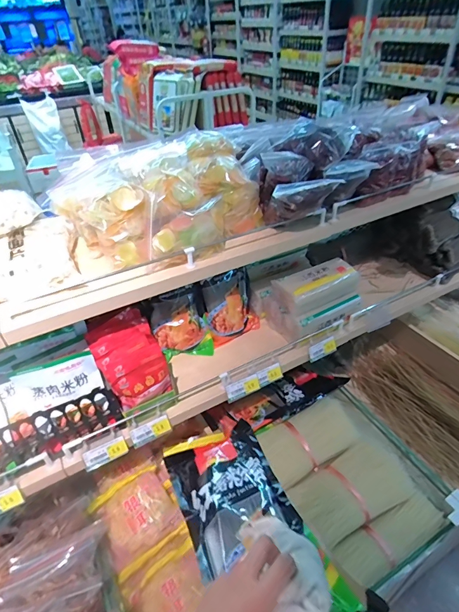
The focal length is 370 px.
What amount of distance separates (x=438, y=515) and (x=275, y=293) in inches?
23.34

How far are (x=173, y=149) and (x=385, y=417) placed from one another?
0.93m

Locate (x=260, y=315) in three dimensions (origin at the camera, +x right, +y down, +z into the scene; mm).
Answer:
(82, 24, 971)

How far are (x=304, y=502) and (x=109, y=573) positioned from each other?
422mm

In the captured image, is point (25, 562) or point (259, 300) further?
point (259, 300)

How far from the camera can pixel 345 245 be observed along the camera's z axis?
4.073 feet

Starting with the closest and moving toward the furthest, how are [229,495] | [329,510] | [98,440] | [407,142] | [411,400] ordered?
[229,495] → [98,440] → [329,510] → [407,142] → [411,400]

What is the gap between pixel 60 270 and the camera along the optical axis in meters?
0.66

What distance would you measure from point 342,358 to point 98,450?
0.80m

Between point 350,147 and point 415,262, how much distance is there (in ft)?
1.71

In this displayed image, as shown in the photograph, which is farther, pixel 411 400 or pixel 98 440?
pixel 411 400

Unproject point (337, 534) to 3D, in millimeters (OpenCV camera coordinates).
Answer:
(224, 473, 759)

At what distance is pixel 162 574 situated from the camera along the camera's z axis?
71.2cm

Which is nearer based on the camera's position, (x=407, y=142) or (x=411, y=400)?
(x=407, y=142)

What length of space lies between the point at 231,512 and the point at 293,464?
15.74 inches

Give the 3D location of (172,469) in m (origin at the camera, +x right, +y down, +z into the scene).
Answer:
(-0.092, 0.266, 0.594)

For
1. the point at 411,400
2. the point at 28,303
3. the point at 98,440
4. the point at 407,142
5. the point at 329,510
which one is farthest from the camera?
the point at 411,400

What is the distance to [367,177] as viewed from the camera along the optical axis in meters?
0.83

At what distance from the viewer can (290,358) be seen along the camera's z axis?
2.853ft

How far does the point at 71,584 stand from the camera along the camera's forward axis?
0.64 meters

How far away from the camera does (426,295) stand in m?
1.09

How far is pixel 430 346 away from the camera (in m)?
1.22

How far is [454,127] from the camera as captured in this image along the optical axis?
49.02 inches
